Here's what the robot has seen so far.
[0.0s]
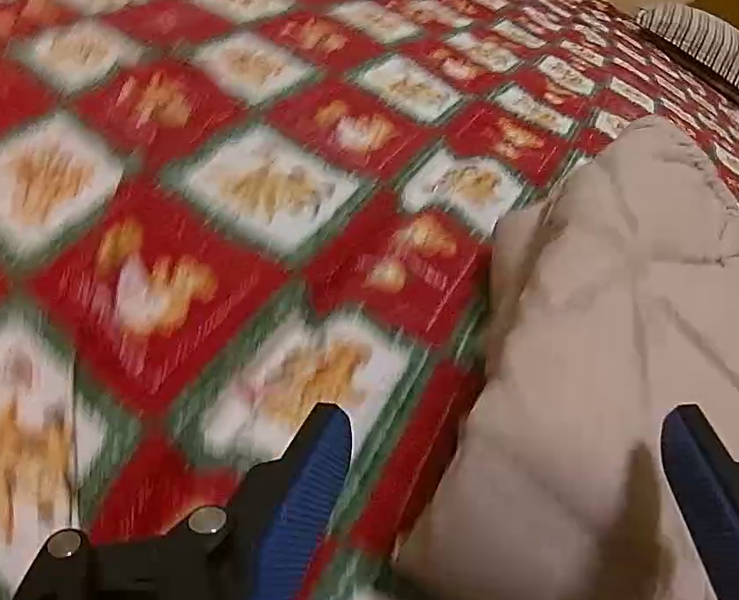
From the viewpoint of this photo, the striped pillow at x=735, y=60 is 105 cm away.
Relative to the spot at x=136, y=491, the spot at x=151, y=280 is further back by 6 cm.
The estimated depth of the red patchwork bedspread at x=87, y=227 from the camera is 21 cm.
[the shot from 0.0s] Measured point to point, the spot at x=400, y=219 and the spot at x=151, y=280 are 14 cm apart.
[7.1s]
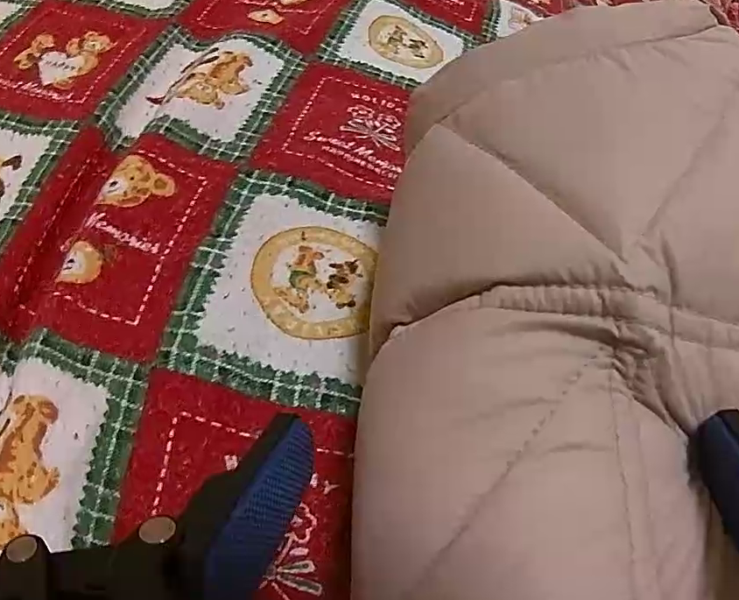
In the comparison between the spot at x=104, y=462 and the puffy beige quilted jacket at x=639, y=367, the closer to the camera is the puffy beige quilted jacket at x=639, y=367.
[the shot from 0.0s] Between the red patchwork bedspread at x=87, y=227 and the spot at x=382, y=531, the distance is 17 cm.
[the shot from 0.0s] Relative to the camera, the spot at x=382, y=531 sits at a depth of 17 cm.
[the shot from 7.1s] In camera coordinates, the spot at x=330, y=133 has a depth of 24 cm.
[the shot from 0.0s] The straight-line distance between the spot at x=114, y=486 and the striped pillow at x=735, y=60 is 152 cm.
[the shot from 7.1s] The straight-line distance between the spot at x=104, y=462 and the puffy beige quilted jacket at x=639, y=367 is 14 cm.
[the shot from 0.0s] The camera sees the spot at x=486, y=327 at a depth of 25 cm.
